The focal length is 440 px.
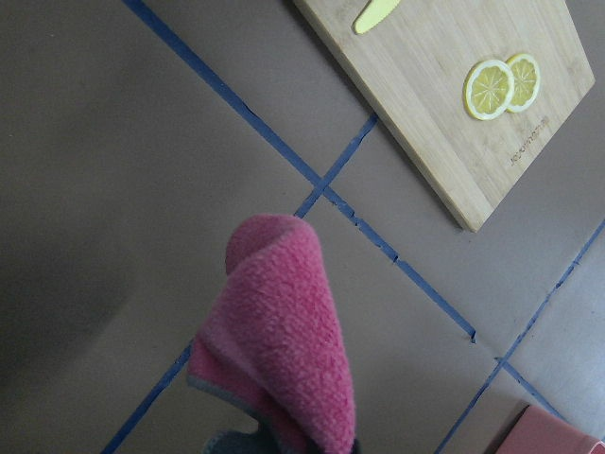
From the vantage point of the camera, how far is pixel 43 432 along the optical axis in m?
0.360

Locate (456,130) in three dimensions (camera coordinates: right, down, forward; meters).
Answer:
(0.155, -0.100, 0.446)

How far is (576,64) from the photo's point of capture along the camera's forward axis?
498 millimetres

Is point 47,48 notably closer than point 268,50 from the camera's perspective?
Yes

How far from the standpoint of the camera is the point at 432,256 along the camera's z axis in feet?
1.635

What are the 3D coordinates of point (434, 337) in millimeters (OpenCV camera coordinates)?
(160, 131, 535)

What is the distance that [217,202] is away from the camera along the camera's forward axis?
0.373 metres

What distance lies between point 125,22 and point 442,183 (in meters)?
0.323

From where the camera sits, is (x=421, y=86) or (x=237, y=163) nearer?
(x=237, y=163)

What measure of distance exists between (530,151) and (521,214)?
3.24 inches

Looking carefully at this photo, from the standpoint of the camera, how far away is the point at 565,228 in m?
0.591

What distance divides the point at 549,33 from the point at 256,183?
0.357m

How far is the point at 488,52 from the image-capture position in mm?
437

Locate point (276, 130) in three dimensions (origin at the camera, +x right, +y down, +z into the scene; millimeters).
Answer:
(-23, -86, 379)

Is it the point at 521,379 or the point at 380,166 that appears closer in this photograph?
the point at 380,166

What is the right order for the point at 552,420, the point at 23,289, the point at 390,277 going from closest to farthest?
the point at 23,289 < the point at 390,277 < the point at 552,420

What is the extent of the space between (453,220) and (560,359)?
0.354 metres

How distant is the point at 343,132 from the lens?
1.337 ft

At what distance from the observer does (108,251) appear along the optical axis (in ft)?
1.132

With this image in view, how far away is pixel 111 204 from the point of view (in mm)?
337

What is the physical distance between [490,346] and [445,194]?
0.249 m

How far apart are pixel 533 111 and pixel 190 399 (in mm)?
469

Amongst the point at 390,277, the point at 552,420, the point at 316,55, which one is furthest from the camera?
the point at 552,420
